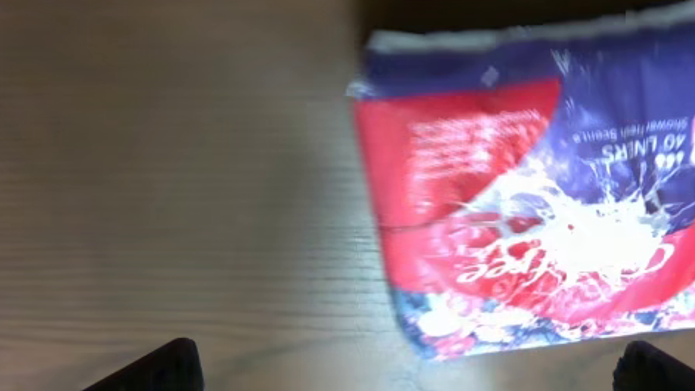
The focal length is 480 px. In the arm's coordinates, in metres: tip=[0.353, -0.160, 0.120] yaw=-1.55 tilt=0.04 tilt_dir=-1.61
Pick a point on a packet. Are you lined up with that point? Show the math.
Packet: pixel (554, 136)
Where the gripper would land: (392, 196)
Error right in the image ≈ 0.050 m
Error up in the image ≈ 0.024 m
Image right, in the arm's axes = (cos(yaw), sin(yaw)) = (cos(-1.55), sin(-1.55)) = (0.021, -1.000)
Image up, in the arm's axes = (-sin(yaw), cos(yaw)) = (1.000, 0.021)
Move = error right × image right + error up × image up = 0.050 × (0.021, -1.000) + 0.024 × (1.000, 0.021) = (0.025, -0.049) m
Goal = tip + move = (0.353, -0.160) + (0.025, -0.049) = (0.378, -0.209) m
Distance to move = √(0.025² + (-0.049)²) = 0.055 m
Lined up (within 0.02 m)? 0.055 ≥ 0.02, so no
